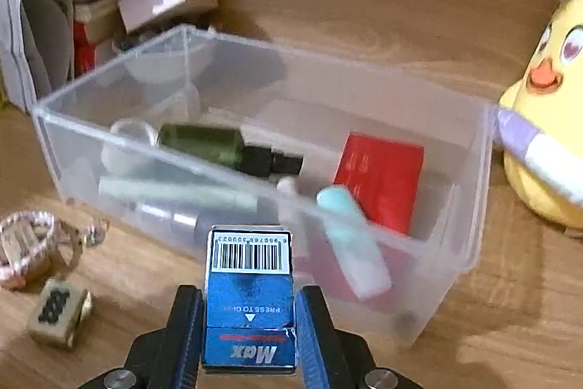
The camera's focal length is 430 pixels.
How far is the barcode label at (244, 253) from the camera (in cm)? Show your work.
Physical size ≈ 2.5 cm
Endpoints: (211, 253), (289, 253)
Apparent size = 289 - 211 = 78 px
Depth = focal length · physical size / apparent size = 430 · 2.5 / 78 = 13.8 cm
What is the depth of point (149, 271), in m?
0.24
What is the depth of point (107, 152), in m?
0.23
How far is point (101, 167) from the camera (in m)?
0.24
